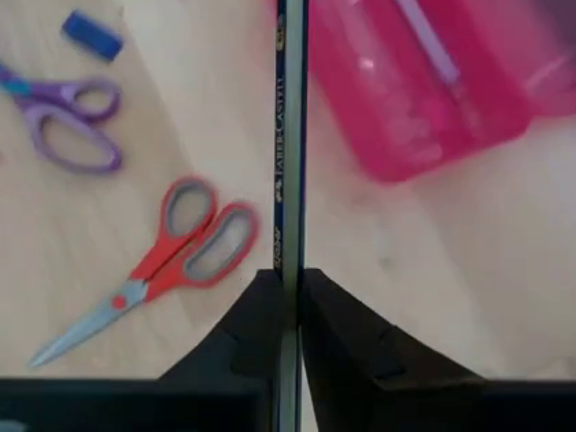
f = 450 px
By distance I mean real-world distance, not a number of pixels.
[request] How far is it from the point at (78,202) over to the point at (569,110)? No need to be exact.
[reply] approx. 36 cm
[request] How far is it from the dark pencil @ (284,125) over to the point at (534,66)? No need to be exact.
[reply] approx. 32 cm
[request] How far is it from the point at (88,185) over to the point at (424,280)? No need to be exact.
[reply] approx. 26 cm
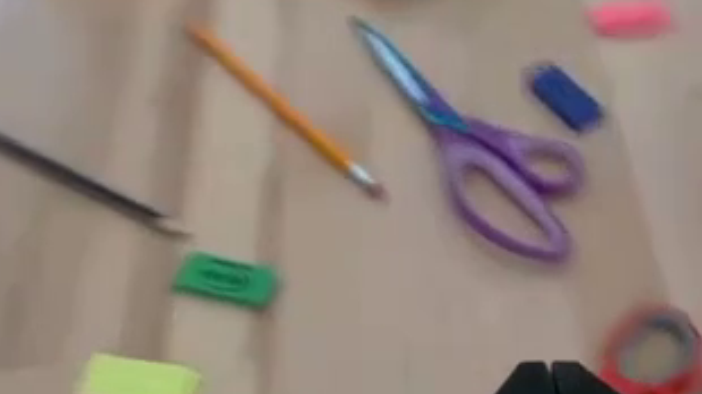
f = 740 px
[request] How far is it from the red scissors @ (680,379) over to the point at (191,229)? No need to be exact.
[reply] approx. 24 cm
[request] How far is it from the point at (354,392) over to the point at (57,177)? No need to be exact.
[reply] approx. 20 cm
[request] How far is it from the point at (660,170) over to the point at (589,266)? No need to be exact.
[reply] approx. 8 cm
